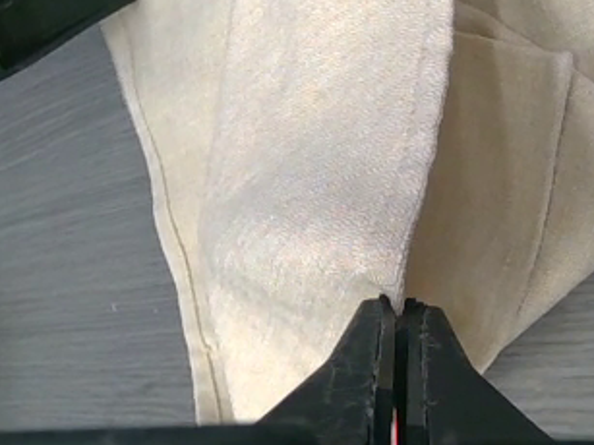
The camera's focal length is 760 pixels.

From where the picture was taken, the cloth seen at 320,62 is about 23.3 cm away.
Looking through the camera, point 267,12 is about 26.6 cm away.
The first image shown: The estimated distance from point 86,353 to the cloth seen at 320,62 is 25.0 cm.
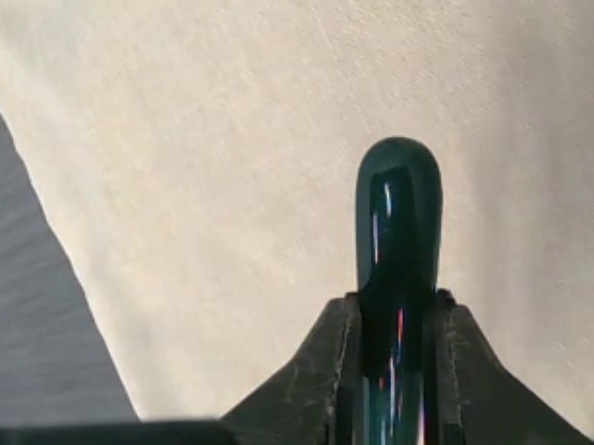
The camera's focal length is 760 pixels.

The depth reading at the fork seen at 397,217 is 13.6 cm.
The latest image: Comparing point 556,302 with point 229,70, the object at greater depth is point 229,70.
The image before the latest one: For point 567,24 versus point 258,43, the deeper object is point 258,43.
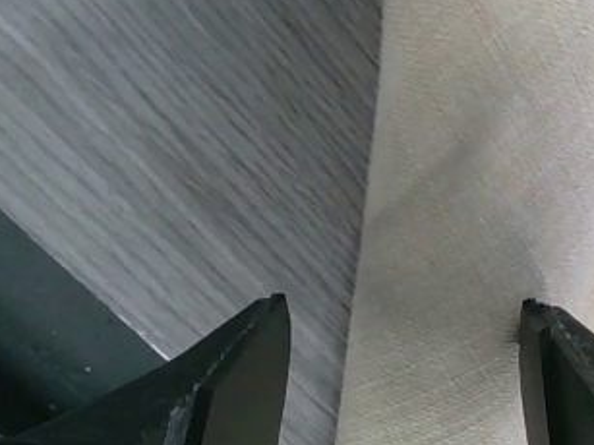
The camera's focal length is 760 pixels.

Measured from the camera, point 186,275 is 18.1 cm away.
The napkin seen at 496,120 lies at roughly 14.8 cm from the camera.
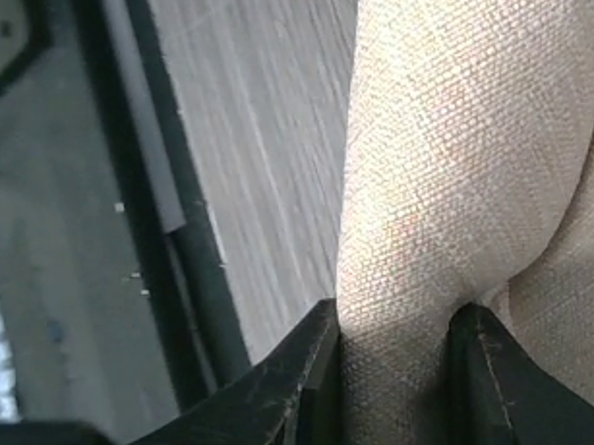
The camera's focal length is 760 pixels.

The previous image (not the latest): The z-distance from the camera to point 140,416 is 9.1 cm.
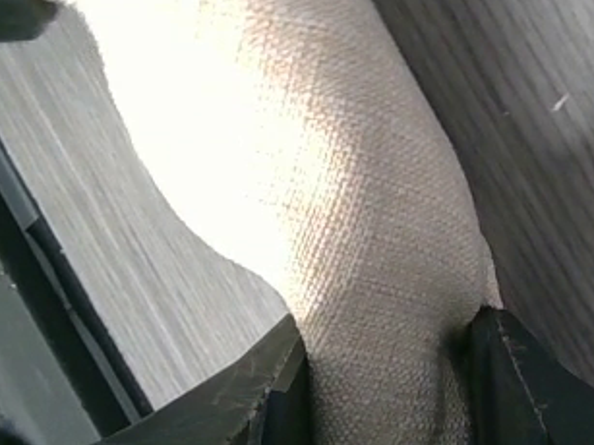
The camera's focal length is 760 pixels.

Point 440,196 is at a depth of 11.7 cm.
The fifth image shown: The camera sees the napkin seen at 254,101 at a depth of 11.0 cm.
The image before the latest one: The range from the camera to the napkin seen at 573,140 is 11.3 cm.
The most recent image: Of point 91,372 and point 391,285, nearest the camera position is point 391,285.
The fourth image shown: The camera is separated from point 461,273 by 11.9 cm.
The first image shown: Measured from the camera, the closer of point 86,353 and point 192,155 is point 192,155.
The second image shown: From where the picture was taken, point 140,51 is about 26.8 cm away.
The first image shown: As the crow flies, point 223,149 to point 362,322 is 16.1 cm.
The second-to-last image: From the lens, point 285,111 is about 19.1 cm away.
